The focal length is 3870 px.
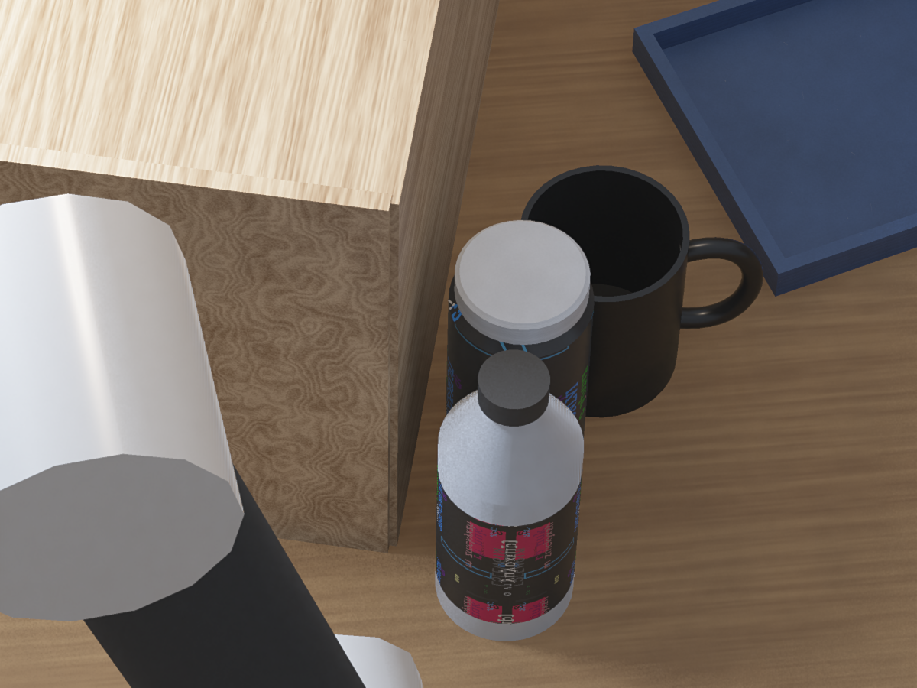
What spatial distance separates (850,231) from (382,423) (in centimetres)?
30.3

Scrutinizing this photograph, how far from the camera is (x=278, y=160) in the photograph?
1.550 meters

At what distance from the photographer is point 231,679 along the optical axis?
1.369 metres

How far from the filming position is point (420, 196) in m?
1.631

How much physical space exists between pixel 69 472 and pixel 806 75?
77.3cm

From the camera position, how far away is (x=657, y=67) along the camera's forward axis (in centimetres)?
188.6

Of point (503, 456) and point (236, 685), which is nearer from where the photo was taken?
point (236, 685)

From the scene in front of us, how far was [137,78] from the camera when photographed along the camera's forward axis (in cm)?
157.2

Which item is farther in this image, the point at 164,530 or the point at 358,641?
the point at 358,641

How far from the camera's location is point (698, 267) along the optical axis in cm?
184.0

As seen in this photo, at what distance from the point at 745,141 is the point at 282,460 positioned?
1.052 feet

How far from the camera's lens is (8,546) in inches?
48.69

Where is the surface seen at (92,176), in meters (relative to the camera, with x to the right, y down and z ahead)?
(-0.146, -0.067, 1.546)

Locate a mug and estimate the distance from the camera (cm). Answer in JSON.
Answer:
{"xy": [633, 258], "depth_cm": 180.4}

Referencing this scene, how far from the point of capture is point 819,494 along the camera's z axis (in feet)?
5.798

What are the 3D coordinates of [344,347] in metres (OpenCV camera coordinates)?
(-0.048, 0.001, 1.618)

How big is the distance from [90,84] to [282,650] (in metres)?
0.300

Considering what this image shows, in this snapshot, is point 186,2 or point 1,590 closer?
point 1,590
